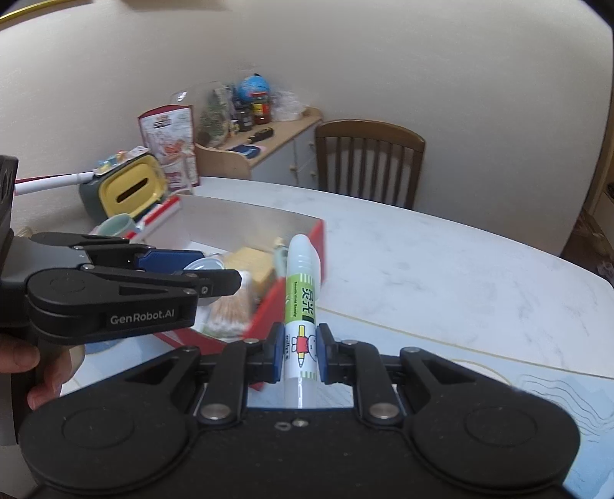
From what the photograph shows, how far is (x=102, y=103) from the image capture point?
55.6 centimetres

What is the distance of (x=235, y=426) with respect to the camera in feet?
0.173

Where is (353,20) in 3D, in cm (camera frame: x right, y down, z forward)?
(20.3, -93.5, 79.2)

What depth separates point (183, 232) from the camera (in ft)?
1.665

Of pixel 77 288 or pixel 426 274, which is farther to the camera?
pixel 426 274

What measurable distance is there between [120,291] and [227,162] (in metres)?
0.692

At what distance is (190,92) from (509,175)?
125.0 cm

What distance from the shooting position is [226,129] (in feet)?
2.963

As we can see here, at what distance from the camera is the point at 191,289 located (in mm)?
141

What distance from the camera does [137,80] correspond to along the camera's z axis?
0.629m

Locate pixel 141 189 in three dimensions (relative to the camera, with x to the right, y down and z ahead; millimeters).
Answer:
(-384, -177, 601)

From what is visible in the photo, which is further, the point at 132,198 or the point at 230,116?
the point at 230,116

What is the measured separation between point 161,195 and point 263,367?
701mm

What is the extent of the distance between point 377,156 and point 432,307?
898mm

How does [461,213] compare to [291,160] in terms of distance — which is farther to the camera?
[461,213]

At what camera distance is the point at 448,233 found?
50.6 cm

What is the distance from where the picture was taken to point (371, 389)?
6.7cm
